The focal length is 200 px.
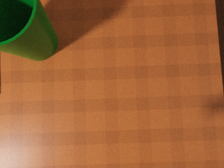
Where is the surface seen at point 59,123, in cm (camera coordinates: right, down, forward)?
(-7.6, 5.7, 28.9)

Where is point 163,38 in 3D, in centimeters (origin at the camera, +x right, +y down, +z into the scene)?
(7.6, -6.8, 30.0)

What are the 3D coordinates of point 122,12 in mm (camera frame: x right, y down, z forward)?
(16, -109, 306)

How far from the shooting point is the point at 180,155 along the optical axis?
0.923ft

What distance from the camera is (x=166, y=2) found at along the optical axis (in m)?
0.306

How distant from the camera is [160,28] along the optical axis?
30.2 cm

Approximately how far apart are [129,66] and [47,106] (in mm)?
133

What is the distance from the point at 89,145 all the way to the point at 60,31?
0.173 m

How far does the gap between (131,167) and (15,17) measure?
0.258 meters

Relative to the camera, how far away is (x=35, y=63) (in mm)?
299

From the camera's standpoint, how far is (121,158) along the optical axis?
11.11 inches

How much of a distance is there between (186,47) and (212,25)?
51mm

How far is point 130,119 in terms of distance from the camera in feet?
0.945

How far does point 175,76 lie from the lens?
29.4 centimetres

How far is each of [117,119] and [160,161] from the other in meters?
0.082

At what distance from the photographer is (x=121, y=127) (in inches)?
11.30

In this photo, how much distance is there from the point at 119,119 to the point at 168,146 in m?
0.078

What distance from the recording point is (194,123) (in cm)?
28.6
